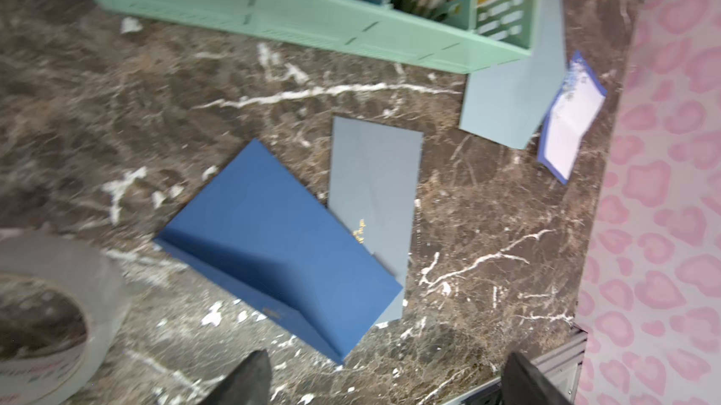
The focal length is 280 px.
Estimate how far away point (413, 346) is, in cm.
39.0
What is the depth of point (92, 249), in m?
0.204
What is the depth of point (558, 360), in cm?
62.9
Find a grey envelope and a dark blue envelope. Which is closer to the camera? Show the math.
Grey envelope: at (375, 151), depth ≈ 30.4 cm
Dark blue envelope: at (256, 234), depth ≈ 25.5 cm
Compare the depths: 25.5 < 30.4
Closer: dark blue envelope
